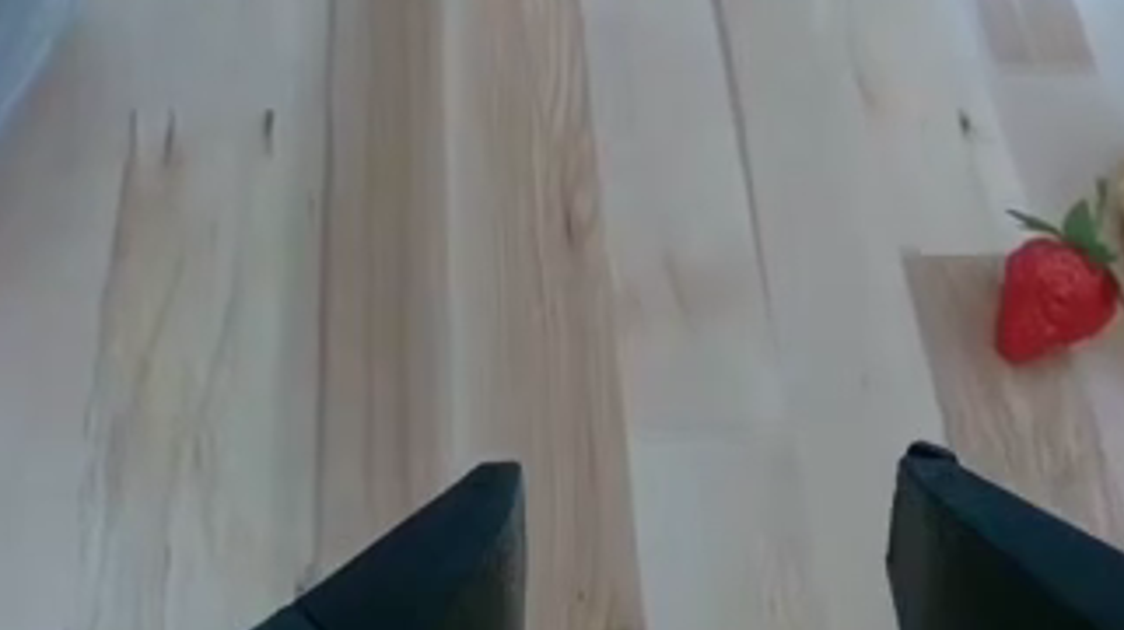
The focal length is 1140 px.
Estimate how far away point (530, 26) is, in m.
0.35
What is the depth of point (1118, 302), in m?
0.31
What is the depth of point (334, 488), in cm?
27.3
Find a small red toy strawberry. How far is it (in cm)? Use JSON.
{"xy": [1062, 292], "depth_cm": 30.4}
